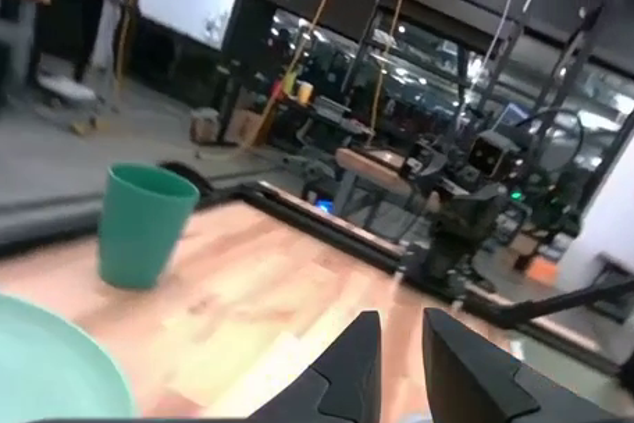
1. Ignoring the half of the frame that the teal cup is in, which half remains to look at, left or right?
right
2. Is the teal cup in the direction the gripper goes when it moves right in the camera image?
no
